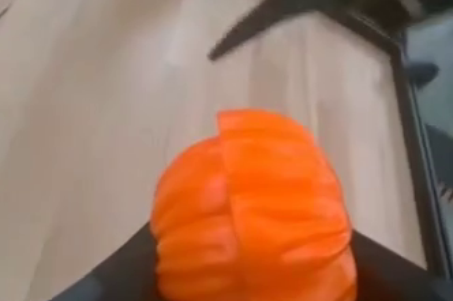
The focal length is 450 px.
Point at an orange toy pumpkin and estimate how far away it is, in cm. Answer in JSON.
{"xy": [249, 221], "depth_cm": 8.2}
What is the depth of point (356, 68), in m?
0.620
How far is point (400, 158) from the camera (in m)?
0.564
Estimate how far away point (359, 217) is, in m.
0.470
